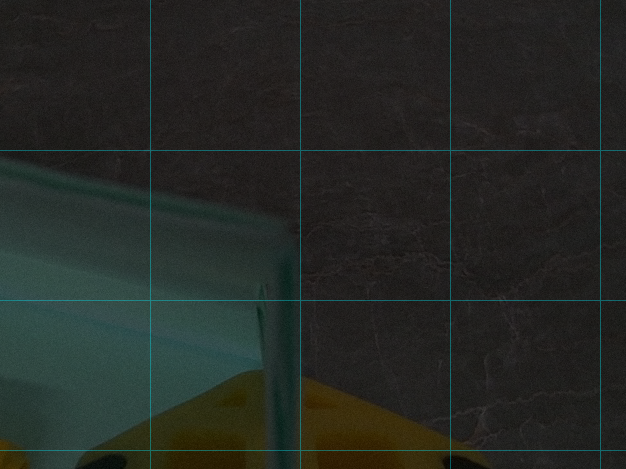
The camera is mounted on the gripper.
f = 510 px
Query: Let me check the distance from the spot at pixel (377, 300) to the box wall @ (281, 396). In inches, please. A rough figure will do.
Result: 5
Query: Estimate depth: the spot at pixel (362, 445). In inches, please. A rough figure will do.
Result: 3
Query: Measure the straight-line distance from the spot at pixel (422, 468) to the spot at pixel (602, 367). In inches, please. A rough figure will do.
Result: 7
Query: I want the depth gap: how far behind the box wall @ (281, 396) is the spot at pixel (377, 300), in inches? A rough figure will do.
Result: 5
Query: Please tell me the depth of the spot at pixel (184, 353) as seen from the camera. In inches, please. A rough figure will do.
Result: 7
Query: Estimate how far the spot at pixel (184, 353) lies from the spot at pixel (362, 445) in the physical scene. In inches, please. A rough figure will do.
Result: 5
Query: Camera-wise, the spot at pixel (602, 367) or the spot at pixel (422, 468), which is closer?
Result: spot at pixel (422, 468)
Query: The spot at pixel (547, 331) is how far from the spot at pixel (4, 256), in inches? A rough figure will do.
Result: 8
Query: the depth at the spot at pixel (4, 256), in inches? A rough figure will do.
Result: 6
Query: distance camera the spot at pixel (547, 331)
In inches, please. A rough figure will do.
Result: 8
